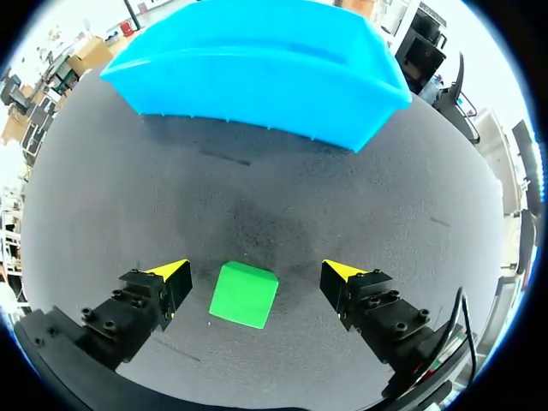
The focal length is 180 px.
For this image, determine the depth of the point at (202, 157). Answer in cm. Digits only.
12.6
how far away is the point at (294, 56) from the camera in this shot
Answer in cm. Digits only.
6.5
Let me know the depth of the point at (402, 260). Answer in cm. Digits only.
10.5
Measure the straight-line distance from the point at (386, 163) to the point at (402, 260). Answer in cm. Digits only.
8.1
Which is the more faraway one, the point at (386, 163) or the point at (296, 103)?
point at (386, 163)
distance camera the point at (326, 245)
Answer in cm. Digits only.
11.0
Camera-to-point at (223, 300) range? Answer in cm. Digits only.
7.7
